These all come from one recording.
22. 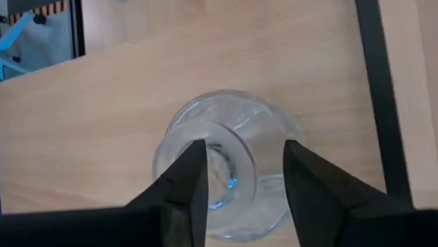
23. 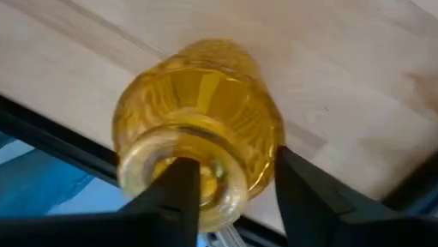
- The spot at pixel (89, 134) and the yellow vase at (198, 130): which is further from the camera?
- the spot at pixel (89, 134)
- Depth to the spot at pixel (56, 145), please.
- 0.220 meters
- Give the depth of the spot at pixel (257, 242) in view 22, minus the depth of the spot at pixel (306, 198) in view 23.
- 0.128 meters
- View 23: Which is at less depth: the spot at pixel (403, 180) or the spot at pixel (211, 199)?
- the spot at pixel (211, 199)
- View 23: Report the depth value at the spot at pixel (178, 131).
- 0.095 meters
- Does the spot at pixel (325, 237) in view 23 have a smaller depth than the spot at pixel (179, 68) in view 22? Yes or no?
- yes
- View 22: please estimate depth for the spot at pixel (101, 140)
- 0.268 meters
